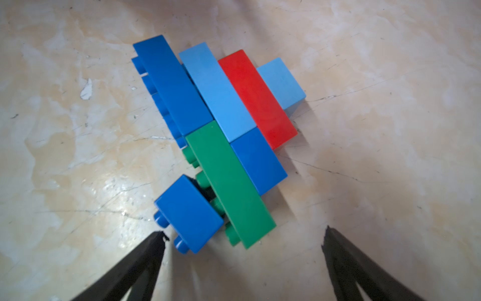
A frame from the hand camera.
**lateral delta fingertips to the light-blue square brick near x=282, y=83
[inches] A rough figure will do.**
Centering the tool tip on the light-blue square brick near x=282, y=83 calls for a sideways translation of 1 in right.

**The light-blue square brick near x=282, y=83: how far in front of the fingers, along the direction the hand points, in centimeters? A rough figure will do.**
The gripper's remaining advance to be level with the light-blue square brick near x=282, y=83 is 6 cm.

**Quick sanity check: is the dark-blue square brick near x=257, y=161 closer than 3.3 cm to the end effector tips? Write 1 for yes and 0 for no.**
0

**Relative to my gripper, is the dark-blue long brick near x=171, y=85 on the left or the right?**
The lateral correction needed for the dark-blue long brick near x=171, y=85 is to the left.

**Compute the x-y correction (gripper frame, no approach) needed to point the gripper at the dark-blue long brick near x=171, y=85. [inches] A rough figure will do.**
The in-plane displacement from the gripper axis to the dark-blue long brick near x=171, y=85 amounts to 2 in left and 3 in up.

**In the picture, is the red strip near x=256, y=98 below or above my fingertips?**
In the picture, the red strip near x=256, y=98 is above the fingertips.

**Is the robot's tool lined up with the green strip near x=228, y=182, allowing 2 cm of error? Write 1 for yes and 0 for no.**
0

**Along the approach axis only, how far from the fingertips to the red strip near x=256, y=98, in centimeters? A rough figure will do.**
Depth-wise, along the approach, the red strip near x=256, y=98 lies in front of the fingers by 4 cm.

